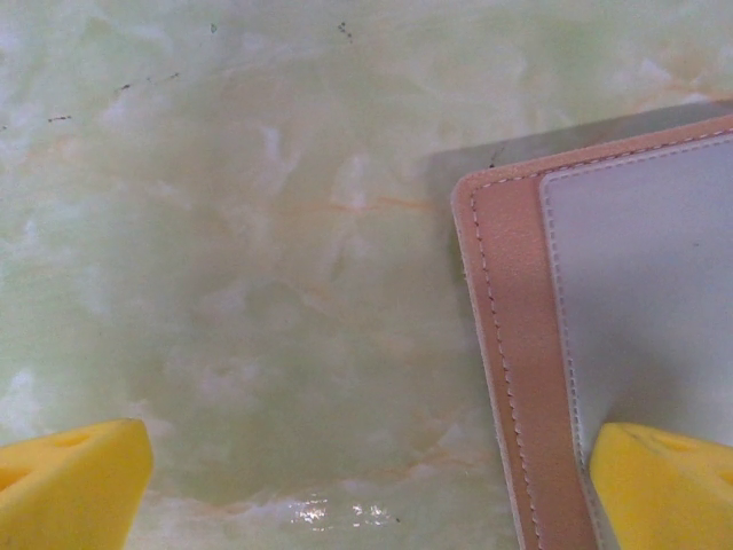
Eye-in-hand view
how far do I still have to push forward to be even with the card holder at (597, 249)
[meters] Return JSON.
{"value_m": 0.013}
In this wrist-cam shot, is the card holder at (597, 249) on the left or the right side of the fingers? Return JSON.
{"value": "right"}
